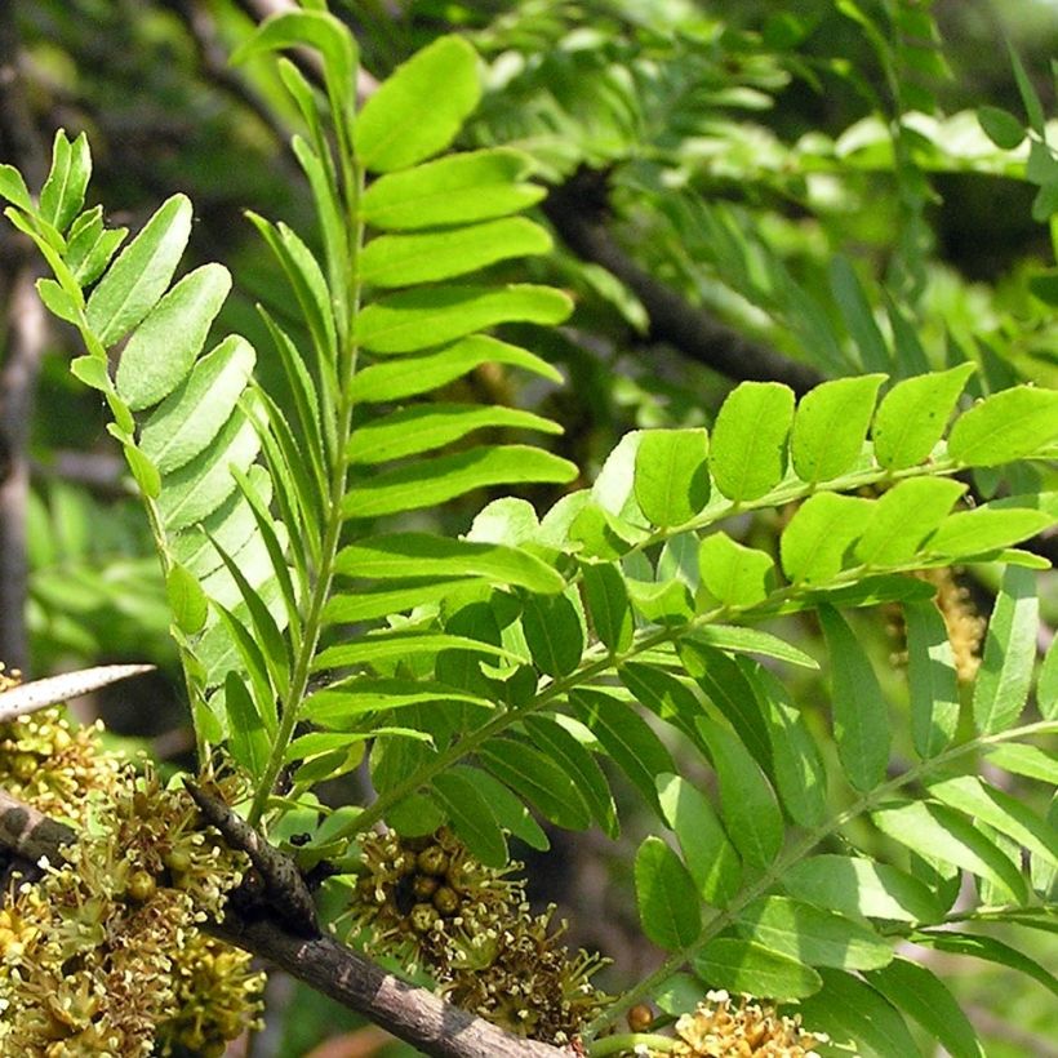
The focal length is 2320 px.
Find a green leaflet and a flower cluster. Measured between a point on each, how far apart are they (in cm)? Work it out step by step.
Green leaflet: at (453, 479), depth ≈ 25.8 cm
Flower cluster: at (472, 936), depth ≈ 30.4 cm
Gap across the image ≈ 5.9 cm
Depth gap = 30.4 − 25.8 = 4.6 cm
Straight-line distance = √(gap across the image² + depth gap²) = √(5.9² + 4.6²) = 7.5 cm
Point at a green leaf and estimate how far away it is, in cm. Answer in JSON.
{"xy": [445, 561], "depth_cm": 25.9}
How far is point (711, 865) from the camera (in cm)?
29.4
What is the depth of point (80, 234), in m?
0.295
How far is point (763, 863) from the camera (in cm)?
29.8
